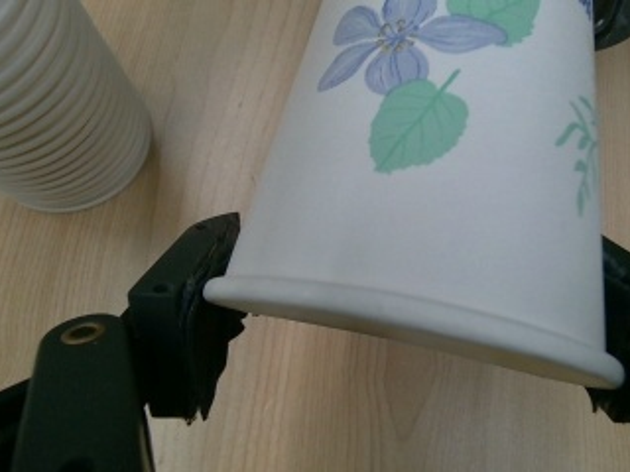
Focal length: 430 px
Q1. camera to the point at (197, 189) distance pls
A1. 19.6 centimeters

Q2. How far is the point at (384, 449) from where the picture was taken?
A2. 17.0 centimeters

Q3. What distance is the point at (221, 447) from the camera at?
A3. 16.9 centimeters

